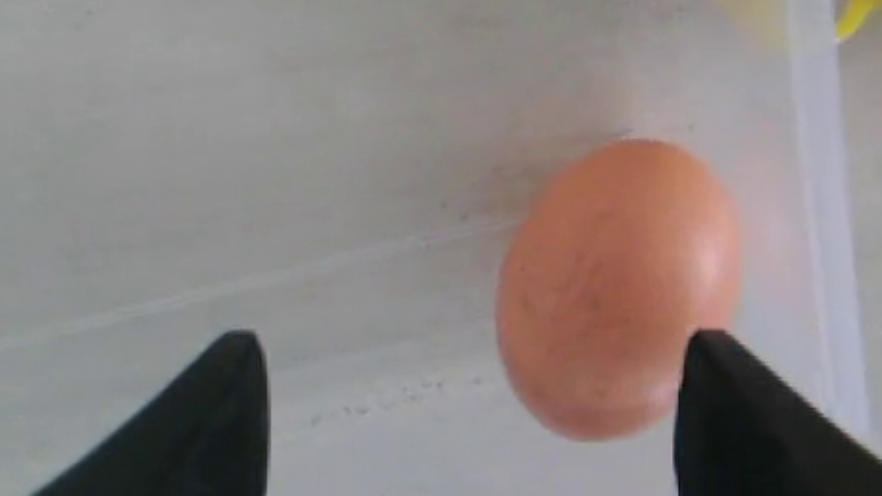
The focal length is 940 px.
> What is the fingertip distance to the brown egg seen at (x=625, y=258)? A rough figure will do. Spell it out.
five centimetres
